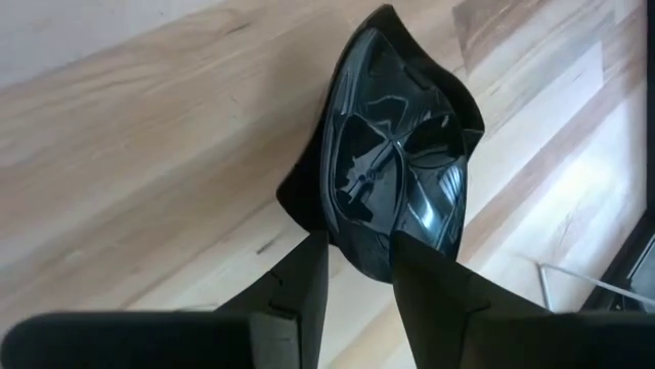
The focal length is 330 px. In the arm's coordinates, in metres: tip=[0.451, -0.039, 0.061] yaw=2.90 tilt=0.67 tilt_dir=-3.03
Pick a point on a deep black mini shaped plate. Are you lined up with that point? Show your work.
Deep black mini shaped plate: pixel (374, 183)
Where the gripper would land if lowered vertically: (343, 236)
Gap right in the picture: about 0.012 m
Gap up in the picture: about 0.017 m
Picture right, in the arm's axes = (cos(yaw), sin(yaw)) = (cos(2.90), sin(2.90)) = (-0.971, 0.239)
Picture up, in the arm's axes = (-sin(yaw), cos(yaw)) = (-0.239, -0.971)
Move = gap right * picture right + gap up * picture up = 0.012 * (-0.971, 0.239) + 0.017 * (-0.239, -0.971) = (-0.016, -0.014) m
New position = tip + move = (0.451, -0.039) + (-0.016, -0.014) = (0.435, -0.053) m
Distance to move = sqrt((-0.016)^2 + (-0.014)^2) = 0.021 m
Lined up (within 0.02 m)? 0.021 >= 0.02, so no
